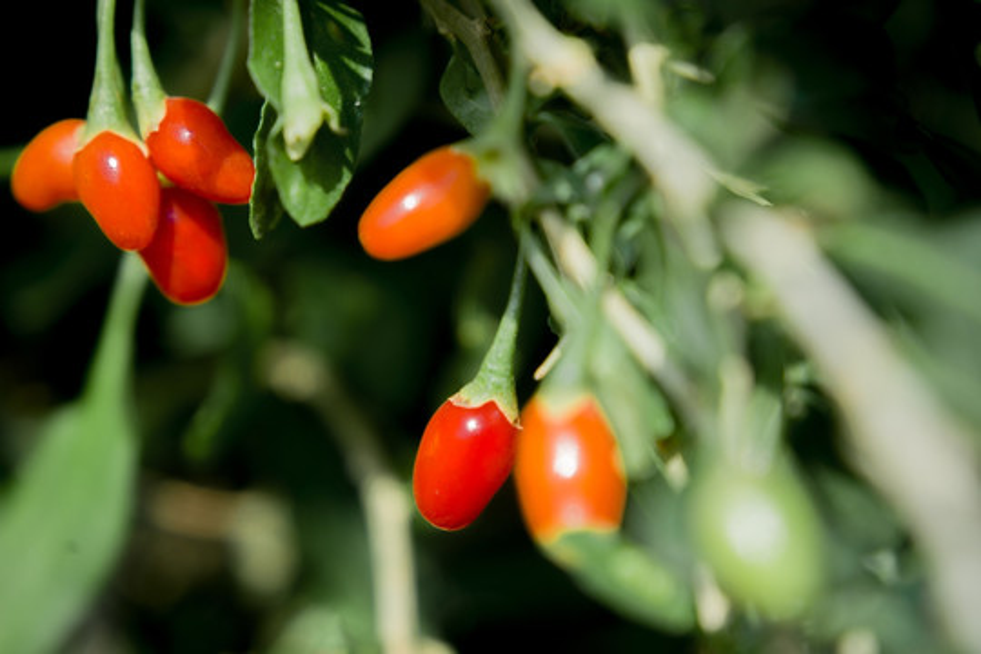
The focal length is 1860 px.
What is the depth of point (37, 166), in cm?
26.1
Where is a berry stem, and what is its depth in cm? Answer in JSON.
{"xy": [500, 355], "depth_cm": 24.8}
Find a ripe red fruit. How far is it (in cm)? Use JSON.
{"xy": [567, 469], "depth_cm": 21.2}
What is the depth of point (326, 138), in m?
0.25
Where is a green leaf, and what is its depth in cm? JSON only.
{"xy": [264, 180], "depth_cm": 24.4}
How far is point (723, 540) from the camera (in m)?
0.20
